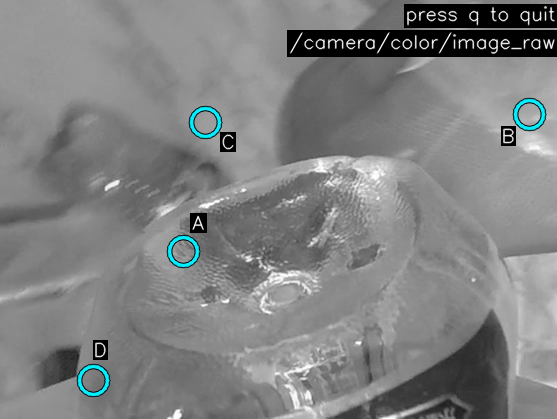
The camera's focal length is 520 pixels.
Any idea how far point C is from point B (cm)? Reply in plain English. Close to 25.0 cm.
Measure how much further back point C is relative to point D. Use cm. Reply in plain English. Something like 35.1 cm.
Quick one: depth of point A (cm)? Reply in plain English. 8.0 cm or so.
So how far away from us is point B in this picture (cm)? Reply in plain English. Somewhere near 25.2 cm.
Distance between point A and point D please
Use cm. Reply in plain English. Close to 2.2 cm.
